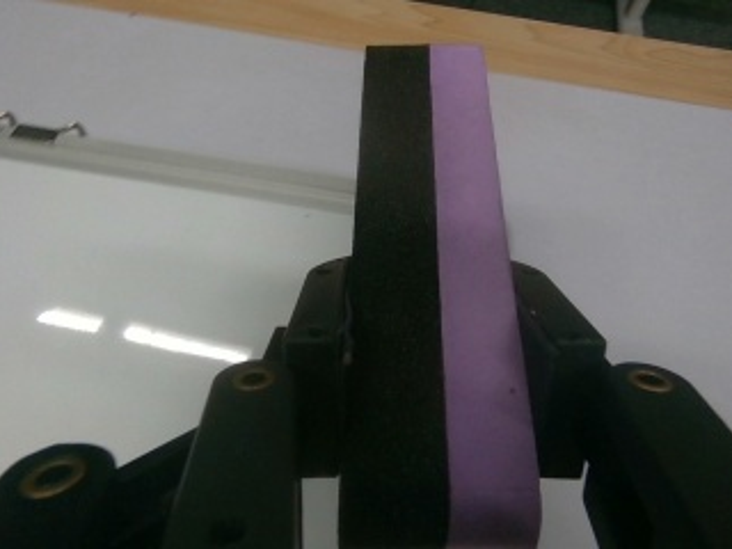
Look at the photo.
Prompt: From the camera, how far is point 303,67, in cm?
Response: 26.9

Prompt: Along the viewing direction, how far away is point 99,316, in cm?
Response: 17.0

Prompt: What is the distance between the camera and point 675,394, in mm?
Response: 66

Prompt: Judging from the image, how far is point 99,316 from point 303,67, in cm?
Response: 17.0

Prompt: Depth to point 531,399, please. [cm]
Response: 8.0

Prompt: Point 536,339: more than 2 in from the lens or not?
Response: yep

